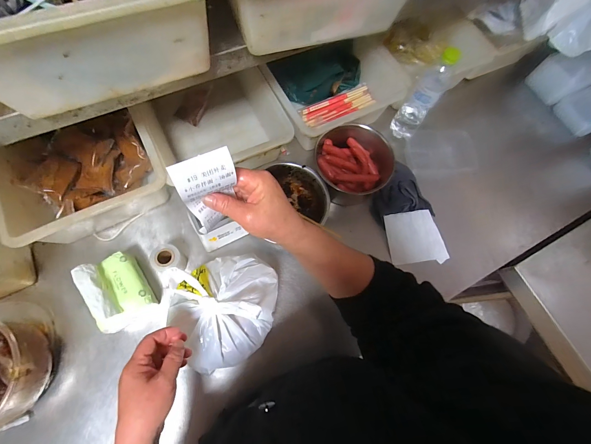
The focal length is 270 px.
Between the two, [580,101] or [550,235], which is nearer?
[550,235]

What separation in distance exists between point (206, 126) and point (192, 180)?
506mm

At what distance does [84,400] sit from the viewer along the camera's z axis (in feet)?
1.56

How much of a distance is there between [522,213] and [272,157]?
2.101ft

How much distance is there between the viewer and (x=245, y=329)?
0.45 meters

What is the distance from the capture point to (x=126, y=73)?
321mm

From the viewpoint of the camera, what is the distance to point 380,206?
0.62 meters

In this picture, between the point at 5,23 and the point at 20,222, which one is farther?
the point at 20,222

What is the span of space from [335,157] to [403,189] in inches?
6.71

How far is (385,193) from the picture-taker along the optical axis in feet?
2.02

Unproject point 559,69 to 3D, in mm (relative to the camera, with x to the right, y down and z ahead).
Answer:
(757, -436, 773)

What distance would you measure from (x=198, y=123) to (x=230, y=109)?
93 millimetres

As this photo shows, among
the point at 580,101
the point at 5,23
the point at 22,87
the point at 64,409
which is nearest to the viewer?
the point at 5,23

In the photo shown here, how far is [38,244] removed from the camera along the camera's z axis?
1.806 feet

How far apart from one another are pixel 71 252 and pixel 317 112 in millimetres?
611

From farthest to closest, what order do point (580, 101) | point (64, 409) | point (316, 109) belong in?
1. point (580, 101)
2. point (316, 109)
3. point (64, 409)

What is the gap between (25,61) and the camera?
0.838ft

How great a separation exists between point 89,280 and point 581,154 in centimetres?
122.7

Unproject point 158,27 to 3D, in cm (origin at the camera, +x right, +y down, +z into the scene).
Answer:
(-14.1, -20.1, 27.8)

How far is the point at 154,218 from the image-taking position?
0.60 meters

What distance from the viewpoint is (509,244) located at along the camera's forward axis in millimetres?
643

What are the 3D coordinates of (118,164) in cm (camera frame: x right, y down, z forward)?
(-37.4, -12.2, 57.2)

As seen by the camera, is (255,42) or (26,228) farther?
(26,228)
